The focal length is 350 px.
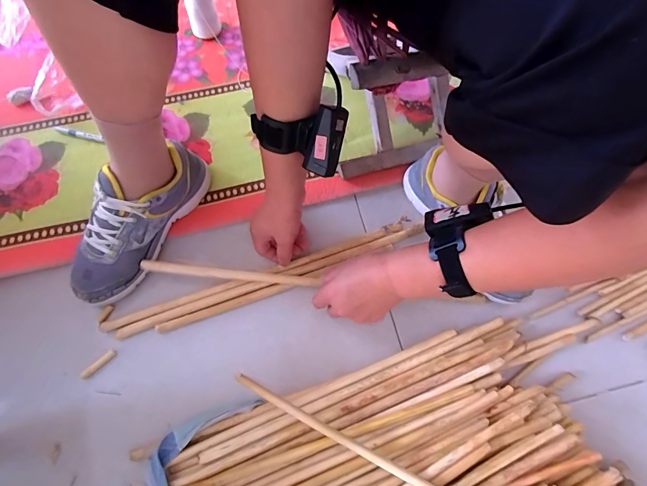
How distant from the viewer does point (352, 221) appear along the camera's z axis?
1.784 ft

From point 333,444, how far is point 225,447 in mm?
124

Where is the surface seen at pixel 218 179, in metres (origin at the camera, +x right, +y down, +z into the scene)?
(-0.169, -0.102, 0.559)

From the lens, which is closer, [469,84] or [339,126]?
[469,84]

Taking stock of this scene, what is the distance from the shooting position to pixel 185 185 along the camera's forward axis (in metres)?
0.49

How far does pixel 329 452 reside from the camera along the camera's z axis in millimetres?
394

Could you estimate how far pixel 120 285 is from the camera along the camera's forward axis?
0.47 metres

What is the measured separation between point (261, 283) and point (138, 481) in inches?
10.54

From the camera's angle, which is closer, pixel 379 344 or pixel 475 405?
pixel 475 405

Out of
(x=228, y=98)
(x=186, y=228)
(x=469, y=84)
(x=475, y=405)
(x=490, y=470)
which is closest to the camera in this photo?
(x=469, y=84)

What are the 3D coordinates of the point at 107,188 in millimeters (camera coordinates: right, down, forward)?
(-264, -66, 424)

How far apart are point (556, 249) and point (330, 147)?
22.1cm

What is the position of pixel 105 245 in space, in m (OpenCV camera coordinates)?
(-0.283, 0.003, 0.450)

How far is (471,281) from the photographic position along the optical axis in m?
0.32

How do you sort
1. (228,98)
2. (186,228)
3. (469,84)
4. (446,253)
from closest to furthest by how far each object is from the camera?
(469,84), (446,253), (186,228), (228,98)

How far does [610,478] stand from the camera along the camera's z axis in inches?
14.02

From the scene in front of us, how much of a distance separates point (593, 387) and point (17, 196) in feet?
2.86

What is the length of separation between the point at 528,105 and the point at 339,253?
1.183 ft

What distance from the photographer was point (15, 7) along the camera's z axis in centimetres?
61.7

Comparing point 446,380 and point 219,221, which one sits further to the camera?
point 219,221

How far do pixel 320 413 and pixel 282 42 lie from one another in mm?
393

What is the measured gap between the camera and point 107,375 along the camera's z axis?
0.45 m

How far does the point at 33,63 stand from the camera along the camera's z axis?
0.66 metres
